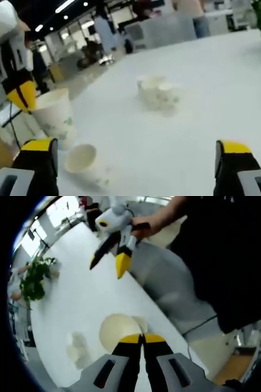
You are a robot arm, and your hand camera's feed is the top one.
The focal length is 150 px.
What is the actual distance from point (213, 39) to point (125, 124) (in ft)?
2.827

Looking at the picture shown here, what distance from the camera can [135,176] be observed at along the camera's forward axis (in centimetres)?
27.5

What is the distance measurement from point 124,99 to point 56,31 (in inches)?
220.02

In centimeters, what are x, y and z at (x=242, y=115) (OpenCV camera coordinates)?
(26.8, 5.4, 27.7)

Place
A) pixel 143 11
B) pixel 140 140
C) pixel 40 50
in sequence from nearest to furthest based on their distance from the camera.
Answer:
pixel 140 140 → pixel 143 11 → pixel 40 50

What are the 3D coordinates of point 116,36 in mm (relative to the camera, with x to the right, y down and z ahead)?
(-254, -1063, 2403)

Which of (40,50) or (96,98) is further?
(40,50)

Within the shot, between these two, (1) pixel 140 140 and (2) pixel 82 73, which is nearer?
(1) pixel 140 140

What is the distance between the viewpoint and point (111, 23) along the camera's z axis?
2.344 metres

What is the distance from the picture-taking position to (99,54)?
195.05 inches

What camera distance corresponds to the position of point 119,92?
2.162ft

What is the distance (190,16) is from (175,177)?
1130mm

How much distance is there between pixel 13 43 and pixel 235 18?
2937 millimetres

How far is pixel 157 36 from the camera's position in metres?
1.146

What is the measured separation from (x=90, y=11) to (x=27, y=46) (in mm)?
5646

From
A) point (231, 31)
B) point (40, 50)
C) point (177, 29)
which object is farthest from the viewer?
point (40, 50)

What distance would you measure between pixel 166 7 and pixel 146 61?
2.517 metres

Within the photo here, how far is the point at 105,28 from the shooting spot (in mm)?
2258

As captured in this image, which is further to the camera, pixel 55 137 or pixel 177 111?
pixel 177 111

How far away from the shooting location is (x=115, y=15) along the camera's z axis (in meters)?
4.904

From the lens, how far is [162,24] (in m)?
1.086

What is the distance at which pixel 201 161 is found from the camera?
0.803 ft

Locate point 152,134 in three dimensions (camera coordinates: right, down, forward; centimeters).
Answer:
(5.5, 9.4, 36.7)
